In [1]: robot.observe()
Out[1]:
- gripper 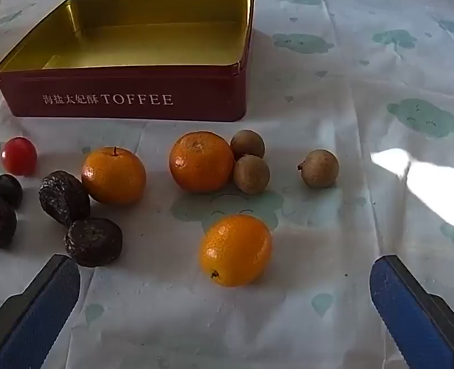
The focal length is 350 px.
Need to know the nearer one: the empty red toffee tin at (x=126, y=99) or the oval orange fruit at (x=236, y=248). The oval orange fruit.
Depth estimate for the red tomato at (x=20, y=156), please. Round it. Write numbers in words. Nine inches.
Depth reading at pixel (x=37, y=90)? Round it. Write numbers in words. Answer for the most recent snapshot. Ten inches.
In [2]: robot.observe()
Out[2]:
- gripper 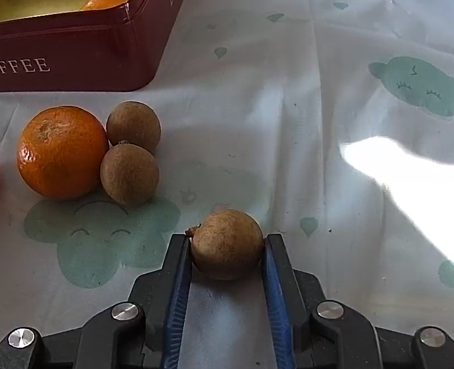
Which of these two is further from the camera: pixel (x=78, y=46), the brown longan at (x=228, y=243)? Pixel (x=78, y=46).
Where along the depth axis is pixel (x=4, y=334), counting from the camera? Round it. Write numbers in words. Four inches.
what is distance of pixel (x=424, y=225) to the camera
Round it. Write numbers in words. Five inches.
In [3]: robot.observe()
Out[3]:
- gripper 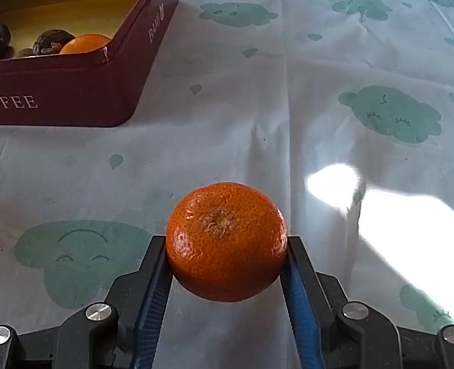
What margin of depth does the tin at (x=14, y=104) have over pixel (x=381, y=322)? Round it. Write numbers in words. Four inches.
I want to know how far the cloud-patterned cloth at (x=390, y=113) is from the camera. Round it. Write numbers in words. Eight inches.
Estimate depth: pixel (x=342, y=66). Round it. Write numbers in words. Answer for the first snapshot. Twelve inches.
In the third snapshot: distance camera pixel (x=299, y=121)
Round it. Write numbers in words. Seven inches.
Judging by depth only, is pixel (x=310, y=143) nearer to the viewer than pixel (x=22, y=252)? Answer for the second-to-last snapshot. No.
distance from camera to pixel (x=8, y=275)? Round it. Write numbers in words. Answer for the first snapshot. Seven inches.
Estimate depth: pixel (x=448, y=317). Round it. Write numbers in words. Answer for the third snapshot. Five inches.
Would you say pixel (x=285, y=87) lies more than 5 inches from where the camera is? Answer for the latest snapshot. Yes.
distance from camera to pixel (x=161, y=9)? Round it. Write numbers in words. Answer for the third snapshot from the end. Fourteen inches.
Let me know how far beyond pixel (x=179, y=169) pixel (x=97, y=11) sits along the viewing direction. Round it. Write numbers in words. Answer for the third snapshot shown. Four inches.
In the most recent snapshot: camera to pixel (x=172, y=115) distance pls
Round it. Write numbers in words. Eight inches.
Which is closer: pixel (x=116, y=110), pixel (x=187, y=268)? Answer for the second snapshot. Pixel (x=187, y=268).
